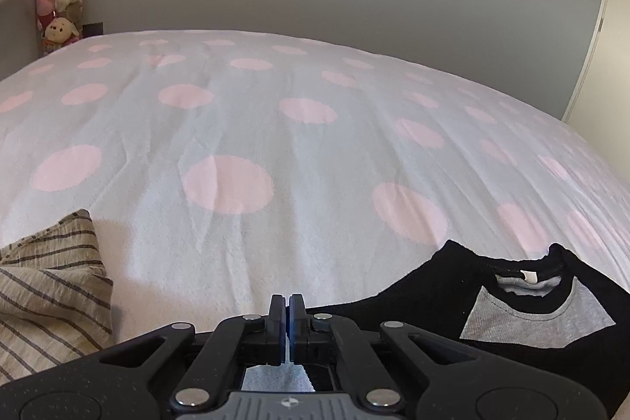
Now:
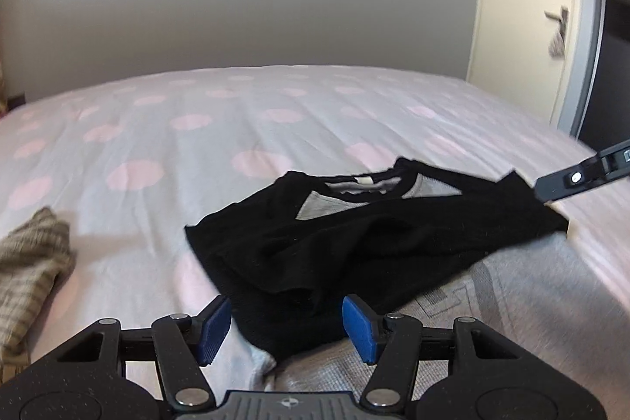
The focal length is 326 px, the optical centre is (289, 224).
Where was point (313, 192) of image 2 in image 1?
[482, 288]
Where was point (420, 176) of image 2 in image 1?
[575, 279]
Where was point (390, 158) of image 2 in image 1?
[542, 237]
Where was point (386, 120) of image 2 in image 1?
[526, 172]
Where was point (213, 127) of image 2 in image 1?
[339, 127]
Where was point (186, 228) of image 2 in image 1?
hidden
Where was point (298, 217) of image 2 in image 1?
[465, 332]
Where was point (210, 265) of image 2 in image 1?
out of view
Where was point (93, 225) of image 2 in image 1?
[154, 267]
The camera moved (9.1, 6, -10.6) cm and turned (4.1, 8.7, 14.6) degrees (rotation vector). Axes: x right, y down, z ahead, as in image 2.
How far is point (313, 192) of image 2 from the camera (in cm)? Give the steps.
Match in image 1: (482, 288)
Lens distortion: too large to triangulate
Depth ≈ 31.9 cm
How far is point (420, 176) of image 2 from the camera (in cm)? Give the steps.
Match in image 1: (575, 279)
Lens distortion: too large to triangulate
Depth ≈ 36.1 cm
